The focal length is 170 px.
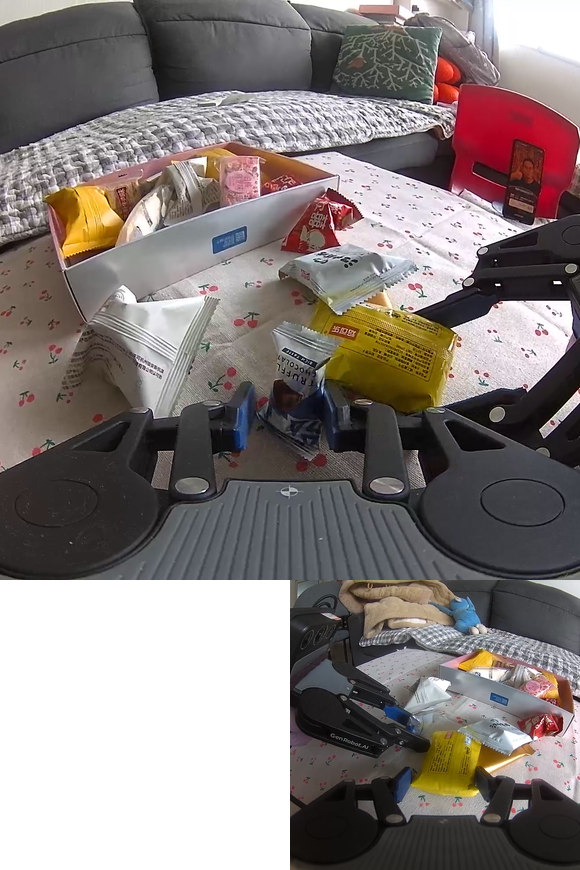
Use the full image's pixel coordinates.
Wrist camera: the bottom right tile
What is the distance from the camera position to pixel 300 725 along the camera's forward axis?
0.10 metres

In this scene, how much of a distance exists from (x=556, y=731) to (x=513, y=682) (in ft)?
0.50

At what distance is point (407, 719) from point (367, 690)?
60 mm

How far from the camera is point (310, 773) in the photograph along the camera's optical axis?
0.17 meters

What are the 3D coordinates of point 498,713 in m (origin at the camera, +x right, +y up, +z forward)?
(0.103, 0.020, 0.259)

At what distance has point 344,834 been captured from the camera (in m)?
0.04

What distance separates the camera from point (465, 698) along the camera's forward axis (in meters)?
0.29

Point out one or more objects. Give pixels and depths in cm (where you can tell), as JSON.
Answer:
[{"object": "beige coat", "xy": [391, 604], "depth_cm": 67.3}, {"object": "blue plush toy", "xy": [464, 613], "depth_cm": 70.8}, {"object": "gold wrapper", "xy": [507, 756]}, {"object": "yellow snack packet", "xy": [451, 760], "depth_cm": 13.9}, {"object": "white box", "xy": [478, 687], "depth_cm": 27.4}]

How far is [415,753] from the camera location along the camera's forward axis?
19.9 cm

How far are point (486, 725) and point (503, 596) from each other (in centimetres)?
100.6

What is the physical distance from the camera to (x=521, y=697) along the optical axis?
0.753 feet

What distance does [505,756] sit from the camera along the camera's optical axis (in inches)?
6.68

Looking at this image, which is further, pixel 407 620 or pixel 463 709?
pixel 407 620

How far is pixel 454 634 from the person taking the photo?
672 mm

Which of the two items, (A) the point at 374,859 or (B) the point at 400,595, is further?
(B) the point at 400,595

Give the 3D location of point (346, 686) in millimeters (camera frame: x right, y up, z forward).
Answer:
(-93, 41, 155)

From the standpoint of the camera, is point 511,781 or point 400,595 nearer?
point 511,781

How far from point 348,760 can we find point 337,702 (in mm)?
95
